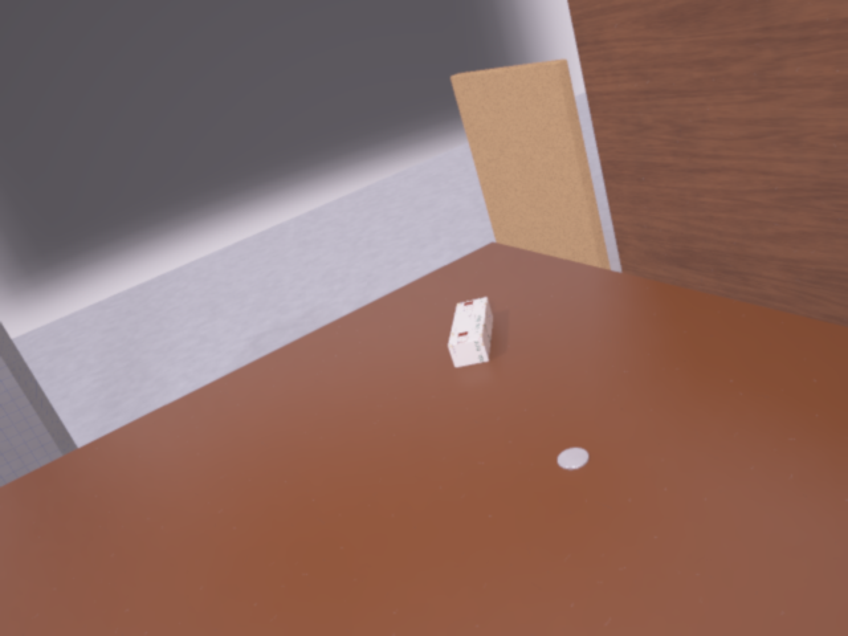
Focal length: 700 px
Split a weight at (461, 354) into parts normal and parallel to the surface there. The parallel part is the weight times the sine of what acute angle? 90°
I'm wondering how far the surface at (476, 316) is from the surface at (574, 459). 10.4 inches
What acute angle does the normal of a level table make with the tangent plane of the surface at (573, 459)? 89°
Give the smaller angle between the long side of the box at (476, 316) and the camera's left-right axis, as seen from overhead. 82°
